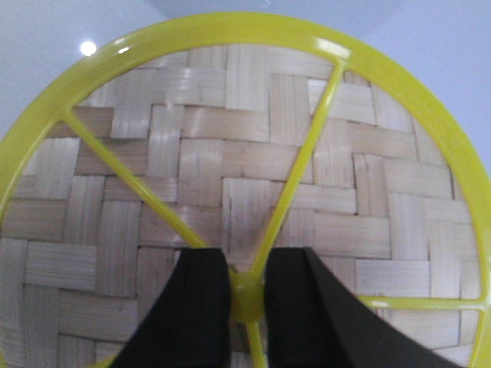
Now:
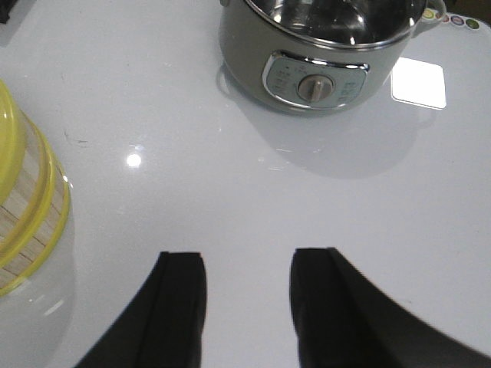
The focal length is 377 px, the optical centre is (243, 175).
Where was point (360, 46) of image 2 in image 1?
out of view
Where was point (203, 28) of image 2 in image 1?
out of view
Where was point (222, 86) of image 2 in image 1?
out of view
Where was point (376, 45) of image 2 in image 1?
out of view
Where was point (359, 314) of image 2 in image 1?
on the gripper
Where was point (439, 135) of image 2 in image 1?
out of view
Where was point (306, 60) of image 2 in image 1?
out of view
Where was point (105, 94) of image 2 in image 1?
out of view
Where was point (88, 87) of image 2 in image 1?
out of view
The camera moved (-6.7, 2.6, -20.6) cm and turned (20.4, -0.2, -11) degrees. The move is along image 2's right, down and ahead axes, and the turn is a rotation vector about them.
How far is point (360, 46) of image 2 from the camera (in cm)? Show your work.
Match in image 1: out of view, so can't triangulate
Estimated depth ~ 40.2 cm
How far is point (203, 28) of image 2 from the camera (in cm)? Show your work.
Match in image 1: out of view, so can't triangulate
Estimated depth ~ 57.8 cm
